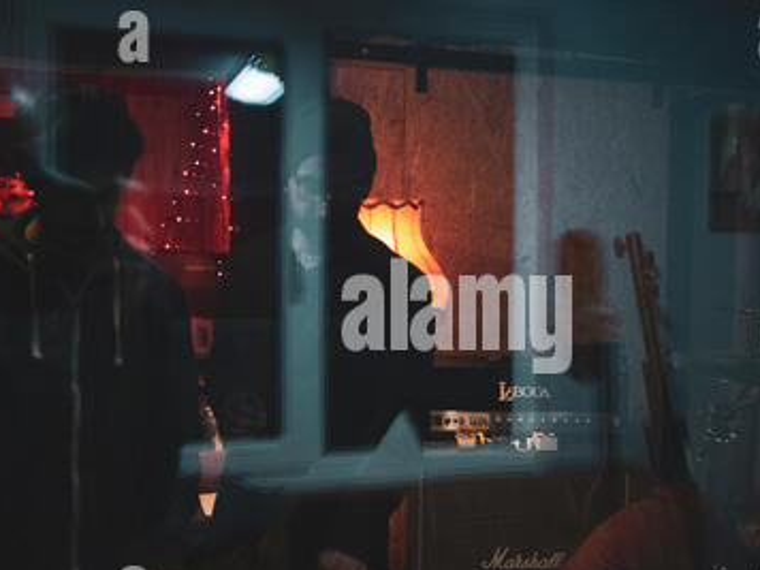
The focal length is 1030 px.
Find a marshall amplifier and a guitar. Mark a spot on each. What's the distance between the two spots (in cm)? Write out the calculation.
Marshall amplifier: at (496, 530), depth ≈ 273.1 cm
Guitar: at (654, 366), depth ≈ 275.8 cm
Gap in the image plane ≈ 60.8 cm
Depth gap = 275.8 - 273.1 = 2.7 cm
Distance = √(gap in the image plane² + depth gap²) = √(60.8² + 2.7²) = 60.9 cm
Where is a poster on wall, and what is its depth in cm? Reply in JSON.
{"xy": [743, 171], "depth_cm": 277.9}
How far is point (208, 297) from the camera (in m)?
2.49
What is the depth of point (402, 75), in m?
2.64
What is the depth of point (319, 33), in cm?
254.4
